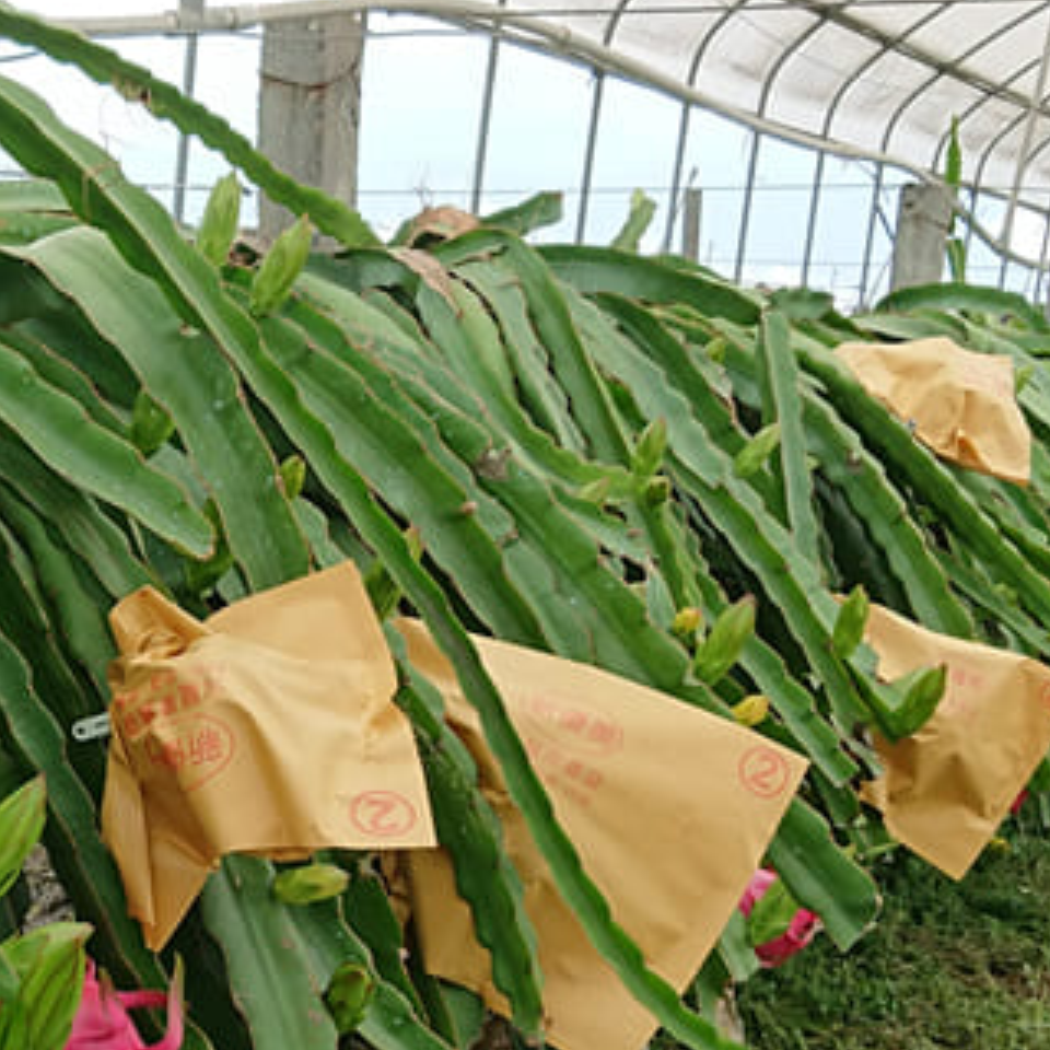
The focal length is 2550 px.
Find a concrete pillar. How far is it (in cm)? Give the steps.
Position in the image: (310, 106)
Edge pixels: (273, 237), (319, 18)
Apparent size = √((319 - 273)² + (237 - 18)²) = 224 px
Actual size ≈ 25.5 cm
Depth = focal length × actual size / apparent size = 2550 × 25.5 / 224 = 290.3 cm
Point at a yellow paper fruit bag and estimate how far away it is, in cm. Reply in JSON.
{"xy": [618, 821], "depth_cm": 169.2}
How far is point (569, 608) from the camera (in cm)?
191.8
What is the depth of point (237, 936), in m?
1.569
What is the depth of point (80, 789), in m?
1.554
